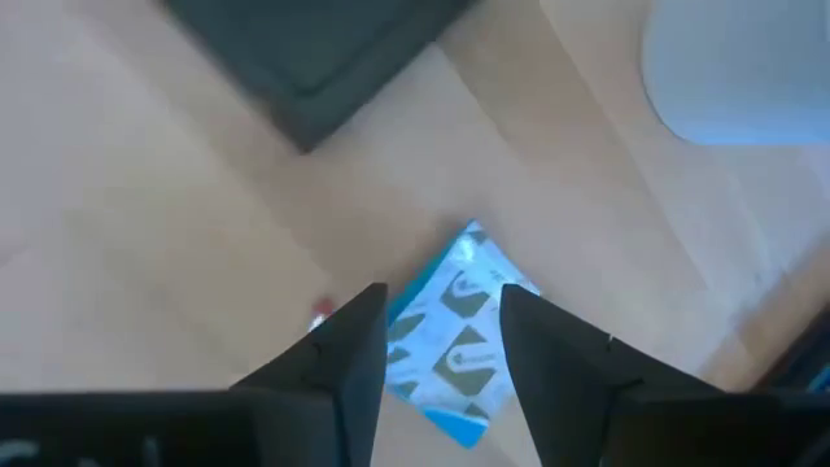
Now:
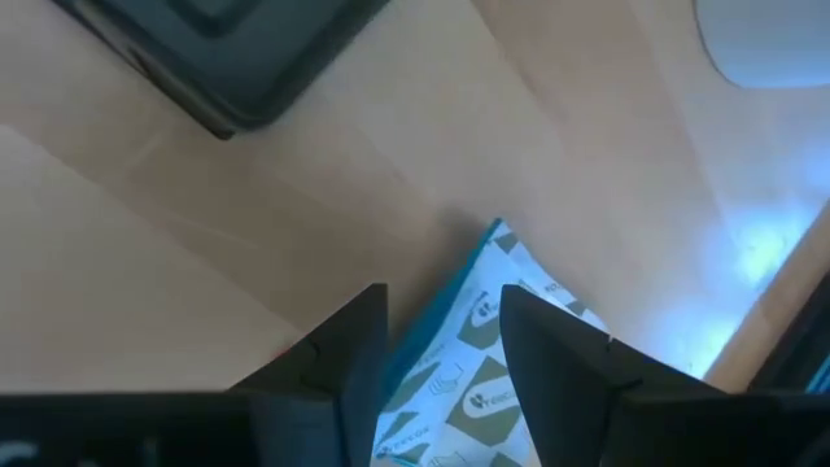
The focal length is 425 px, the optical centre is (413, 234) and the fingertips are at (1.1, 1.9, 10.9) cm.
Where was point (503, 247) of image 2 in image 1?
[476, 240]
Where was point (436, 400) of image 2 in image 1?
[424, 348]
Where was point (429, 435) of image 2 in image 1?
[418, 376]
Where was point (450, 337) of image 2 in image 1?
[433, 298]
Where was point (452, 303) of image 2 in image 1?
[432, 270]
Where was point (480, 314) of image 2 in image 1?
[459, 288]
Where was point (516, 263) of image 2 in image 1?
[486, 252]
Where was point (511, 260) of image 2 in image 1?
[482, 250]
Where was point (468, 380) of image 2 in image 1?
[451, 340]
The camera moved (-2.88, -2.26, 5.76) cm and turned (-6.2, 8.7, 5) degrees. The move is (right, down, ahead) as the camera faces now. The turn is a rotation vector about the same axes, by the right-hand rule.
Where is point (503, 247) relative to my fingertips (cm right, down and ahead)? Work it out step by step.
Match in image 1: (476, 240)
Lens distortion: small
Corrected for the turn = (476, 240) rotated by (6.2, -8.7, -5) degrees = (409, 191)
Shift in x = 409 - 503 = -94 px
Pixels from centre = 409 - 413 = -4 px
Depth = (focal length * move right - pixels from centre * move ahead) / shift = (425 * (-2.88) - (-4) * 5.76) / (-94) = (-1224 - (-23.04)) / (-94) = -1200.96 / (-94) = 12.8 cm
Right of the camera = (x - centre x) * depth / focal length = (503 - 413) * 12.8 / 425 = 2.7 cm
Down from the camera = (y - centre y) * depth / focal length = (247 - 234) * 12.8 / 425 = 0.4 cm
Offset = (right, down, depth) - fingertips = (2.7, 0.4, 12.8) - (1.1, 1.9, 10.9) = (1.6, -1.5, 1.9) cm
Would the fingertips close on that exact spot? no
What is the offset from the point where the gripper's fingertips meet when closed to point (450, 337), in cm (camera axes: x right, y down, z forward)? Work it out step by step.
Match in image 1: (433, 298)
Lens distortion: small
Corrected for the turn = (433, 298) rotated by (6.2, -8.7, -5) degrees = (372, 253)
Shift in y = 253 - 337 = -84 px
Pixels from centre = 253 - 234 = 19 px
Depth = (focal length * move down - pixels from centre * move ahead) / shift = (425 * (-2.26) - 19 * 5.76) / (-84) = (-960.5 - 109.44) / (-84) = -1069.94 / (-84) = 12.7 cm
Right of the camera = (x - centre x) * depth / focal length = (450 - 413) * 12.7 / 425 = 1.1 cm
Down from the camera = (y - centre y) * depth / focal length = (337 - 234) * 12.7 / 425 = 3.1 cm
Offset = (right, down, depth) - fingertips = (1.1, 3.1, 12.7) - (1.1, 1.9, 10.9) = (0.0, 1.2, 1.8) cm
Would the fingertips close on that exact spot? maybe
